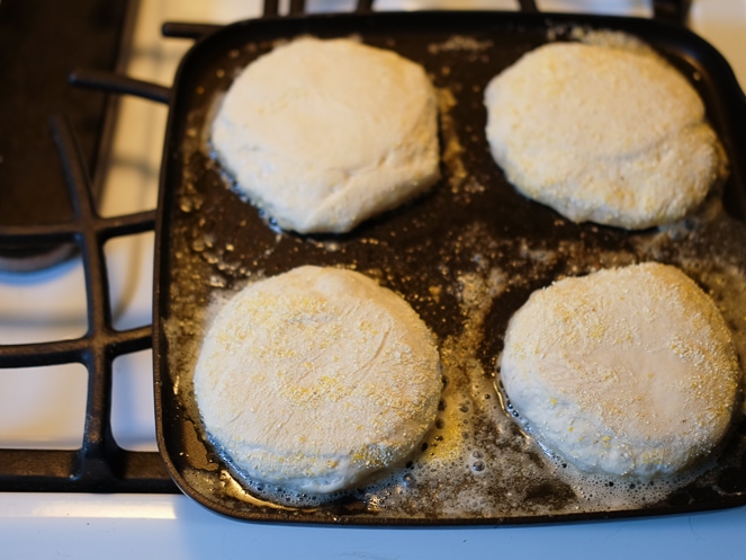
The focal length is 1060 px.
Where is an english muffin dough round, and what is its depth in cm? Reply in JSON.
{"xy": [317, 379], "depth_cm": 43.2}
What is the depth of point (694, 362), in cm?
43.7
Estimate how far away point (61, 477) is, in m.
0.426
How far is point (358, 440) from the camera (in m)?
0.419
